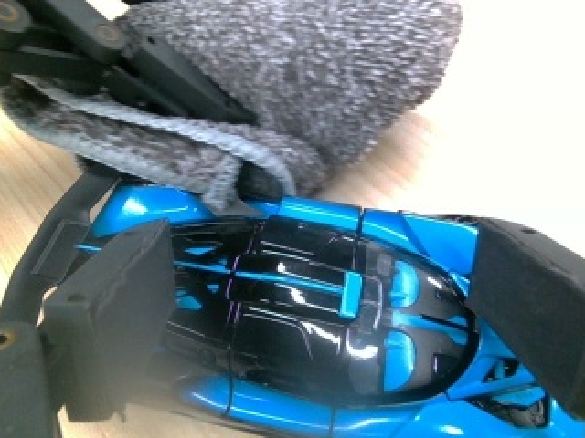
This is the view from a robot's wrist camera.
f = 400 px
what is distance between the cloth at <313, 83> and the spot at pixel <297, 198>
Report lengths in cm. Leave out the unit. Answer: 3.4
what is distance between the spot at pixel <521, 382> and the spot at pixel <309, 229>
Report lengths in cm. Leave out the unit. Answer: 6.2
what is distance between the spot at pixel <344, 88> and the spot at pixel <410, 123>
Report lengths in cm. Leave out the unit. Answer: 6.6
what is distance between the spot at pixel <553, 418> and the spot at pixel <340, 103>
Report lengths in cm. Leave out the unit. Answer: 9.2
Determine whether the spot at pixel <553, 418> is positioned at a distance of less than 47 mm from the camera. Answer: Nope.
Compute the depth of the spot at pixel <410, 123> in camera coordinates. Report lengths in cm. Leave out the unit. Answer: 16.5
